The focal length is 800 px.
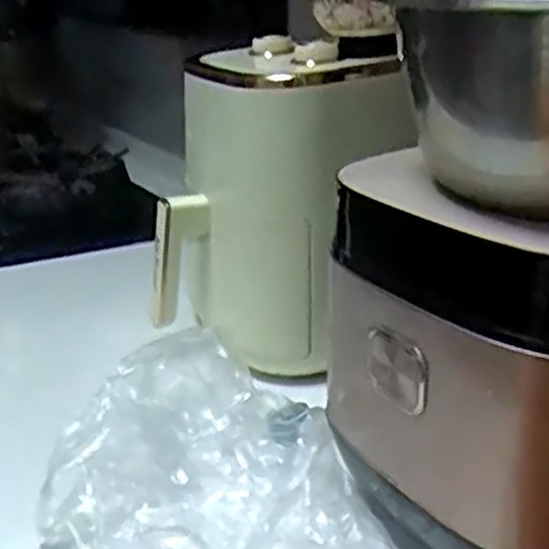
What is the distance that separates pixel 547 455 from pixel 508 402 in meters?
0.033

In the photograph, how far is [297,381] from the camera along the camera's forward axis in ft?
2.436

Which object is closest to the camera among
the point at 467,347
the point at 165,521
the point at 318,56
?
the point at 467,347

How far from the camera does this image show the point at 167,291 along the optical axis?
0.782 metres

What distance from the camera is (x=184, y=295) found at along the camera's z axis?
79.2 cm

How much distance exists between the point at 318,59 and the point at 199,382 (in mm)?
301

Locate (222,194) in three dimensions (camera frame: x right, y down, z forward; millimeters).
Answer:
(-49, -75, 757)

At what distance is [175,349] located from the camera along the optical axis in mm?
660

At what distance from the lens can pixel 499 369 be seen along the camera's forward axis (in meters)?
0.421

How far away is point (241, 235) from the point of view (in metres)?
0.762

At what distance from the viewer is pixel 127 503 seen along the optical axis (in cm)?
57.1

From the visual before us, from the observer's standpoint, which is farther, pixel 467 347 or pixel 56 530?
pixel 56 530

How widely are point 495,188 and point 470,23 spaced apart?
0.085m

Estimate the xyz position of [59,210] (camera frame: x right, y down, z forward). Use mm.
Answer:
(-318, -95, 1202)

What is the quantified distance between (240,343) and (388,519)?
270mm

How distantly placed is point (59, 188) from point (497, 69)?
87.7 centimetres

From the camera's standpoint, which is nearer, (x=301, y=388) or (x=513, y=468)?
(x=513, y=468)

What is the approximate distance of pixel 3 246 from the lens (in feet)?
4.010

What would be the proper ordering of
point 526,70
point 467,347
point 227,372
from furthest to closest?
point 227,372, point 467,347, point 526,70

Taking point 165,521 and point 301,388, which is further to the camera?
point 301,388

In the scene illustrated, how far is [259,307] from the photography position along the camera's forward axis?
75.9 cm

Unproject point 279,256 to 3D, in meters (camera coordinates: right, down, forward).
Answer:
(0.005, -0.017, 0.735)

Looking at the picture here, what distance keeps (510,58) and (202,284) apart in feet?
1.476
